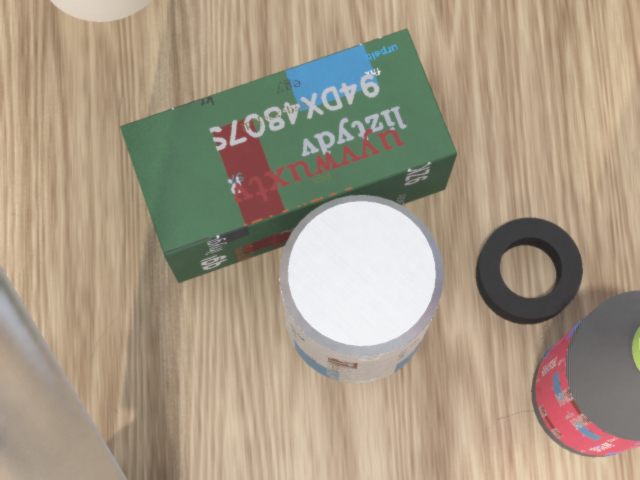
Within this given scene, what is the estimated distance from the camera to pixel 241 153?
67.4 centimetres

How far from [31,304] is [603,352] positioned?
30.8 centimetres

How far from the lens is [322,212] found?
626mm

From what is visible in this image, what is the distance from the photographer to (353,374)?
67.9 centimetres

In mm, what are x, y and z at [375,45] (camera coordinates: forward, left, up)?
(686, -27, 96)

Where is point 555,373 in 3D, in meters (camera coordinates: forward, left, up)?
(0.643, -0.109, -0.062)

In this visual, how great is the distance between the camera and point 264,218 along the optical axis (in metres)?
0.67

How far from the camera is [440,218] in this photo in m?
0.74

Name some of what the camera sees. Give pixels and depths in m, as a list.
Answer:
- can (359,287): 0.618 m

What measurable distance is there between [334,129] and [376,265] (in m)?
0.09

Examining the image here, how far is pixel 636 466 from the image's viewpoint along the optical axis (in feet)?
2.33

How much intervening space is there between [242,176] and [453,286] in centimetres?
13.5

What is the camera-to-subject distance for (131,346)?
28.49 inches

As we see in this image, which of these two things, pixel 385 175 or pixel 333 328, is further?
pixel 385 175

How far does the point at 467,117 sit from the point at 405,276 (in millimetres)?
161

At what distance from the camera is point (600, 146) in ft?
2.45

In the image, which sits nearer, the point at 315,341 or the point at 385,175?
the point at 315,341

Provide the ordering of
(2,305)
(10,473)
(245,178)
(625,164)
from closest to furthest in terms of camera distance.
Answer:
(2,305), (10,473), (245,178), (625,164)
